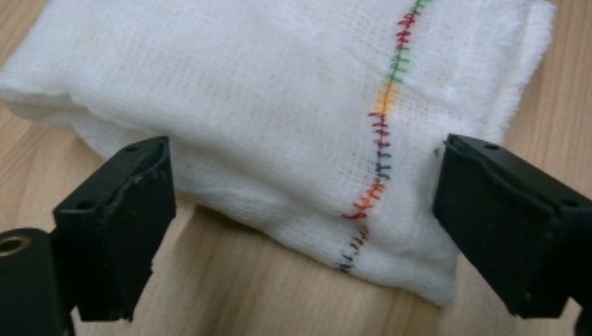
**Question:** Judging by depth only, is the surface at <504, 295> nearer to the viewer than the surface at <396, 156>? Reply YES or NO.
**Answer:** YES.

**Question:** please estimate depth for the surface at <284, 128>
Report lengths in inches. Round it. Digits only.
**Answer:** 4

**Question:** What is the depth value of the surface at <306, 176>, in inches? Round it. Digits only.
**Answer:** 4

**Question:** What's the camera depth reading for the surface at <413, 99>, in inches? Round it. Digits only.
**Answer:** 4

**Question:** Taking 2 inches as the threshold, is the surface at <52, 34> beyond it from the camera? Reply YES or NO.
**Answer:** YES.

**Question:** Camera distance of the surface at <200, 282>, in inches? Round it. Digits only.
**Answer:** 4

